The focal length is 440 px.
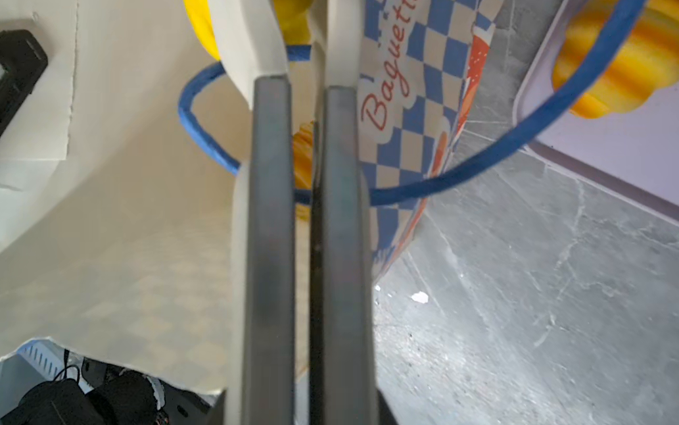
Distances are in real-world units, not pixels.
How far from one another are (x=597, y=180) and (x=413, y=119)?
0.764ft

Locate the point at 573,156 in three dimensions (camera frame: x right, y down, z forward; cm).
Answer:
(16.3, -3.9, 32.8)

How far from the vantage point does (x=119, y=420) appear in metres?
0.445

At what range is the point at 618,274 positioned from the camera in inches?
13.03

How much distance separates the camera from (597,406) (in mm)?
346

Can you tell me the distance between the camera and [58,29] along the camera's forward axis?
0.566ft

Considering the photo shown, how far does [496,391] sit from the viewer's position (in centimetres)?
37.0

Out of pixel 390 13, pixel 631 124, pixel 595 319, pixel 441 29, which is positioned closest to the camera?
pixel 390 13

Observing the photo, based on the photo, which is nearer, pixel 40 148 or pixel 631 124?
pixel 40 148

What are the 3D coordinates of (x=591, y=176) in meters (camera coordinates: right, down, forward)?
(0.173, -0.026, 0.326)

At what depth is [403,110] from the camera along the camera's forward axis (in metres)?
0.142

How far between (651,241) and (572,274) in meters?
0.052

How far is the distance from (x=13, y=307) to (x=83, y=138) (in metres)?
0.075

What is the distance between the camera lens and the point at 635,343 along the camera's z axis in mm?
332

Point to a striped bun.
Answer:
(632, 48)

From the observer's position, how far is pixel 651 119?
0.309 meters

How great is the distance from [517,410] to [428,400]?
0.216 feet

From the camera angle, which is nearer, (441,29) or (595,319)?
(441,29)
